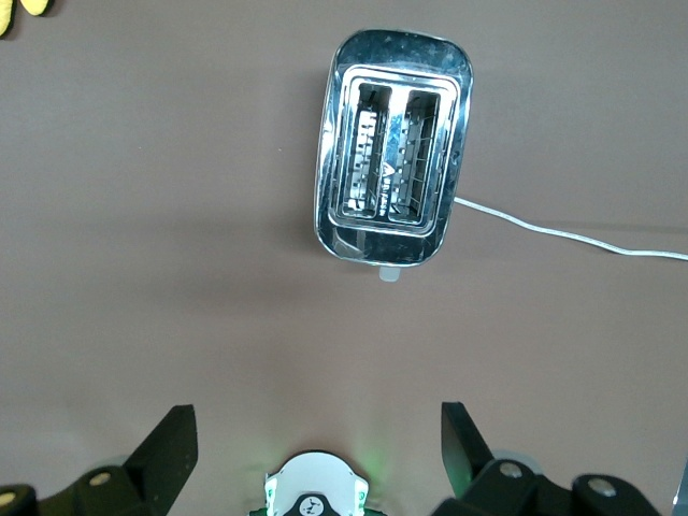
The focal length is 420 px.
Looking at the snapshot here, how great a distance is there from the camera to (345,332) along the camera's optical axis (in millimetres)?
691

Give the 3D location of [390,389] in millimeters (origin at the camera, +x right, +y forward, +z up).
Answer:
(76, 717, -224)

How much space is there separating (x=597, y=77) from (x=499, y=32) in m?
0.16

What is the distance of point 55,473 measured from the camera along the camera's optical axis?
0.76 meters

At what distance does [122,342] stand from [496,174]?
66.4cm

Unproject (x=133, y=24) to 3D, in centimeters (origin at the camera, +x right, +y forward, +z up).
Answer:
(-29.8, 57.7, 33.0)

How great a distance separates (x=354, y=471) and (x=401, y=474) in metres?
0.09

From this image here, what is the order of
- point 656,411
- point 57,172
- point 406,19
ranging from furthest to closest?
1. point 656,411
2. point 57,172
3. point 406,19

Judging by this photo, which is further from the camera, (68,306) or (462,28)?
(68,306)

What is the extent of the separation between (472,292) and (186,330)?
474 millimetres

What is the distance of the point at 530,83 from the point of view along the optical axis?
0.59 m

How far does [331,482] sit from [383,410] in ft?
0.48

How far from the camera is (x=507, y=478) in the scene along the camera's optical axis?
0.10 meters

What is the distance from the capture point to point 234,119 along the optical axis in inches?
23.94

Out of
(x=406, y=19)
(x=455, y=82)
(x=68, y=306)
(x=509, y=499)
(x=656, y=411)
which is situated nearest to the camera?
(x=509, y=499)

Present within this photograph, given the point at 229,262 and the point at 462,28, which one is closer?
the point at 462,28

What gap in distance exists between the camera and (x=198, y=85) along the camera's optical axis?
1.956 ft

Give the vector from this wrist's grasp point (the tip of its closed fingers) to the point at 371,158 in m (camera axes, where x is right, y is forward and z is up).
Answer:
(0.043, 0.382, 0.192)

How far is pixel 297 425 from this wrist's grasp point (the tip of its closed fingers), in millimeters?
621

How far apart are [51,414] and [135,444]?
6.13 inches

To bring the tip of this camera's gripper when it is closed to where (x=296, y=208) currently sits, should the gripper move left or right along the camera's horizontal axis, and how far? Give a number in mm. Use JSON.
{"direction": "left", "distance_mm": 67}

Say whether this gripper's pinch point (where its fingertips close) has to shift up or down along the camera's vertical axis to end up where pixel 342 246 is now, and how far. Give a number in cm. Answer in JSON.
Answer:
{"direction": "up", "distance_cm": 7.4}

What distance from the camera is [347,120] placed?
0.44 metres

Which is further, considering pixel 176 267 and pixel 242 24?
pixel 176 267

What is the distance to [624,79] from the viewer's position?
0.59 m

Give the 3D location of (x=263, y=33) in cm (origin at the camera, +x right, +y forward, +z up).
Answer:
(-11.6, 57.9, 31.7)

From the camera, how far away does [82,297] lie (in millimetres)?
675
